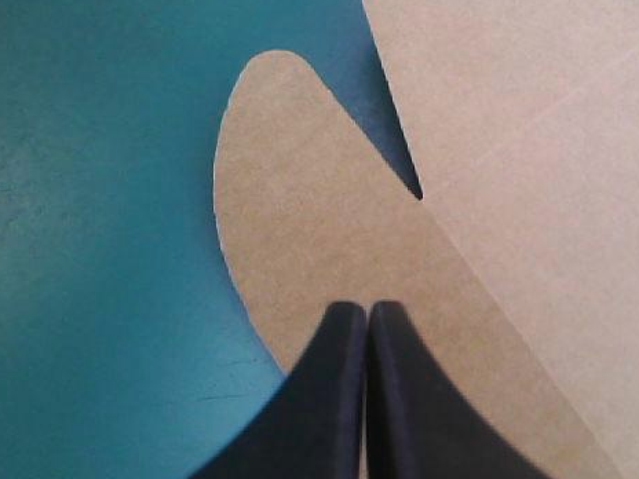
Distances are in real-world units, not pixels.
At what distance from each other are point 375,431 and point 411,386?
1.0cm

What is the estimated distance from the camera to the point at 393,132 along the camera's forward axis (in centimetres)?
32.5

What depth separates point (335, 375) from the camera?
94 mm

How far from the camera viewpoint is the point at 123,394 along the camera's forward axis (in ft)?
1.07

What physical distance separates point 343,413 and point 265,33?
286 mm

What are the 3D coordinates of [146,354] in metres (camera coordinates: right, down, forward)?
(-0.079, 0.052, 0.327)

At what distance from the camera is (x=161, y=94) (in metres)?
0.34

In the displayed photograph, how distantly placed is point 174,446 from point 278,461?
0.862ft

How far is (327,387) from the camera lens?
9.1 cm

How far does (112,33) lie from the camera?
0.35 meters

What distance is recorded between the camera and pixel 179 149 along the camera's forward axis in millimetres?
338

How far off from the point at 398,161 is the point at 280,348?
10.3 centimetres

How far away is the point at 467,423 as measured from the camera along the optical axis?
0.272ft

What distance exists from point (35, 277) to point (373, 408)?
27.9cm

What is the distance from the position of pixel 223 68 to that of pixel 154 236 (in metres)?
0.09

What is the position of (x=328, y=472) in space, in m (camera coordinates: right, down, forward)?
(0.001, 0.023, 0.072)

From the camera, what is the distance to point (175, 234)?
333 millimetres

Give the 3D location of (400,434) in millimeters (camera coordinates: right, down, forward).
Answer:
(9, 22, 81)

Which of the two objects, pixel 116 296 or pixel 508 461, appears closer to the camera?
pixel 508 461

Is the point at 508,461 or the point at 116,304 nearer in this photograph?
the point at 508,461
